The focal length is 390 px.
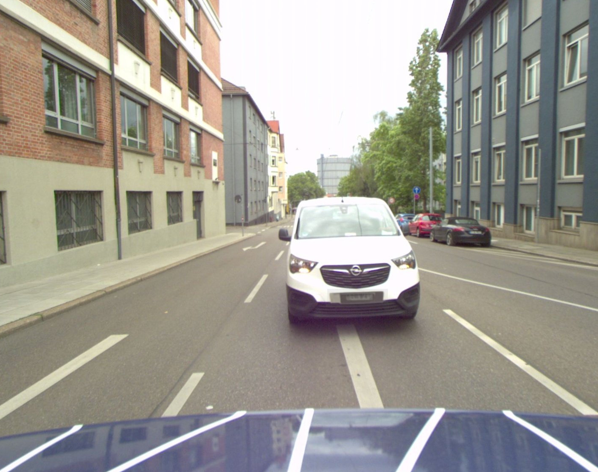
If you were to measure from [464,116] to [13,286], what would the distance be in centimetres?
2561

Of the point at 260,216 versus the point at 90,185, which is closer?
the point at 90,185

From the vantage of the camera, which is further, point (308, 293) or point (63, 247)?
point (63, 247)

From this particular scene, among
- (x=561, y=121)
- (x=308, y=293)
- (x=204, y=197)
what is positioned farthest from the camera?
(x=204, y=197)

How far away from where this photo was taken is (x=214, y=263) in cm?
1350

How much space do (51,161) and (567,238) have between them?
59.0 feet

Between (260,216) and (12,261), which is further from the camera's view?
(260,216)

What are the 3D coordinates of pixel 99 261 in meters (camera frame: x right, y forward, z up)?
(-6.03, 12.01, -0.74)

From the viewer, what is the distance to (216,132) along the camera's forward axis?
1046 inches

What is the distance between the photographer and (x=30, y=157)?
909 centimetres

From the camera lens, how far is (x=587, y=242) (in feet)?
46.4

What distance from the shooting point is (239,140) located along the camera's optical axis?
1562 inches

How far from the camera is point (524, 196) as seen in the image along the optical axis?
18.7m

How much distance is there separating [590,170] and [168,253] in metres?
16.6

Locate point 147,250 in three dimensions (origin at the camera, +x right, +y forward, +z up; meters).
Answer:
(-5.92, 15.40, -0.55)

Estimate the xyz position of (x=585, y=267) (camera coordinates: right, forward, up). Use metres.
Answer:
(8.62, 11.39, -0.94)

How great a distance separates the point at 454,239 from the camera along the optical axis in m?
16.9

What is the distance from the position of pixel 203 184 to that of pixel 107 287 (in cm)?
1478

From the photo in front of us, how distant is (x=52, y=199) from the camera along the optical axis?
32.5ft

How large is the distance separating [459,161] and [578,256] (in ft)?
50.1

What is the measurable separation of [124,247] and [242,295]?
7.27m

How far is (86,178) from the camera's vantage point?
443 inches

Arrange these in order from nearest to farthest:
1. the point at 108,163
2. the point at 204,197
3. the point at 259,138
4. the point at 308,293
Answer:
the point at 308,293
the point at 108,163
the point at 204,197
the point at 259,138
